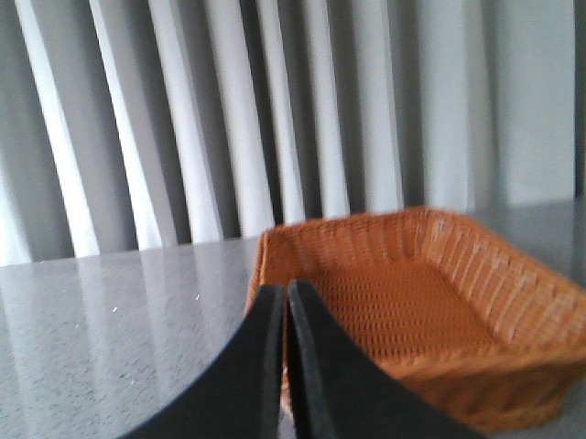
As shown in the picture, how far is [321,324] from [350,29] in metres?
0.721

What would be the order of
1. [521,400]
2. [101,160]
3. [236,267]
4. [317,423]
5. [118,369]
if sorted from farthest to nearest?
1. [101,160]
2. [236,267]
3. [118,369]
4. [521,400]
5. [317,423]

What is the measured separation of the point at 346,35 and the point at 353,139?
17.2 centimetres

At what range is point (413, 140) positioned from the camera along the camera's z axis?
2.600 feet

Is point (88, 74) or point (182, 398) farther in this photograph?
point (88, 74)

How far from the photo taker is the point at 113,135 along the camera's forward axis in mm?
793

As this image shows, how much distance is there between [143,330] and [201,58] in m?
0.462

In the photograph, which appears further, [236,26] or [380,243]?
[236,26]

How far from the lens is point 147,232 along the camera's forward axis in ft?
2.595

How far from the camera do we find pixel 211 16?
728mm

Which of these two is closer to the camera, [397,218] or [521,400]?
[521,400]

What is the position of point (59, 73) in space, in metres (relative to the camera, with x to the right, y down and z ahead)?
(-0.372, -0.201, 0.721)

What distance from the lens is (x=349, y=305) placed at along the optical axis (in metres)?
0.464

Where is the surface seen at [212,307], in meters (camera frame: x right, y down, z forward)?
(-0.094, 0.127, 0.526)

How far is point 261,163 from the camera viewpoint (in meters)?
0.781

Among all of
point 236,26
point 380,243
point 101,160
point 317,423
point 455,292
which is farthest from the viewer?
point 101,160

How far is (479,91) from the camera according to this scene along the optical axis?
2.459ft

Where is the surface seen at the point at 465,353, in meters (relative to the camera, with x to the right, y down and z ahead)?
(0.103, 0.092, 0.271)

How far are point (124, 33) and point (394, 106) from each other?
0.452 metres

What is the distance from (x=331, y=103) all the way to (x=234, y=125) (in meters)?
0.168

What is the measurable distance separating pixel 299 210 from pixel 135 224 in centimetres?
30.8

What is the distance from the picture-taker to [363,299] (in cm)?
47.2

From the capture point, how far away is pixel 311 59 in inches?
29.18
